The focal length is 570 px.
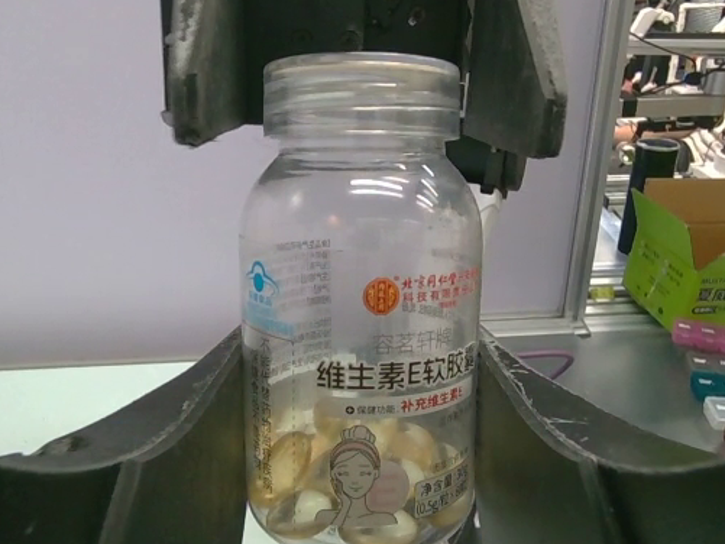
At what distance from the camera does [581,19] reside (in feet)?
2.21

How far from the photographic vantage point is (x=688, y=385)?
0.72 metres

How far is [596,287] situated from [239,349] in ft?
2.98

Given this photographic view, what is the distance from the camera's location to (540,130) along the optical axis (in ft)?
0.37

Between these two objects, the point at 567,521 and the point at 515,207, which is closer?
the point at 567,521

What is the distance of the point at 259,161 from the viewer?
75.7 centimetres

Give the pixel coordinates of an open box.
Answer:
(714, 252)

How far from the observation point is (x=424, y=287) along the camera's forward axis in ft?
0.34

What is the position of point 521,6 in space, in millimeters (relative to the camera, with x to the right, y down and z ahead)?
(35, -58, 121)

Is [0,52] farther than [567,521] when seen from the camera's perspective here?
Yes

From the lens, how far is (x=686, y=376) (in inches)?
29.19

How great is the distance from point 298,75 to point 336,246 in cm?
3.2

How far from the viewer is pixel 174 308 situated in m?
0.87

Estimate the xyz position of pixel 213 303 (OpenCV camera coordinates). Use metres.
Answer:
(-0.227, 0.047, 0.865)

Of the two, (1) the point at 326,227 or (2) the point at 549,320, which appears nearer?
(1) the point at 326,227

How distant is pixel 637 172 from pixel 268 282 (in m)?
0.99

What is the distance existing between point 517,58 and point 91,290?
0.85 meters

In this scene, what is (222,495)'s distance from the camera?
0.10 metres
